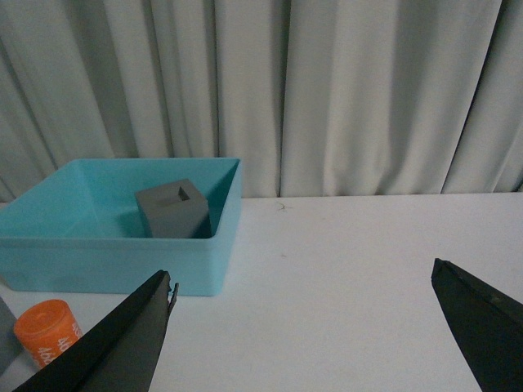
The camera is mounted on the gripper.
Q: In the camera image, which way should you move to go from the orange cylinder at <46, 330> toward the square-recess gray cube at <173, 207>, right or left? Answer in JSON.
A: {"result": "right"}
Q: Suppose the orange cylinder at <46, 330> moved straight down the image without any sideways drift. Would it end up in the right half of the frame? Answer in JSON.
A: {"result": "no"}
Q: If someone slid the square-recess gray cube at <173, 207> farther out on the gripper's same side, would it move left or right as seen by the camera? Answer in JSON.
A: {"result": "left"}
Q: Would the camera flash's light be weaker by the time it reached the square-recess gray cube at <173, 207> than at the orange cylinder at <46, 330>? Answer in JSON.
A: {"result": "yes"}
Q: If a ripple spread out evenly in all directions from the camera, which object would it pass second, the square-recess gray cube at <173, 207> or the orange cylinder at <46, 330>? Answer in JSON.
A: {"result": "the square-recess gray cube"}
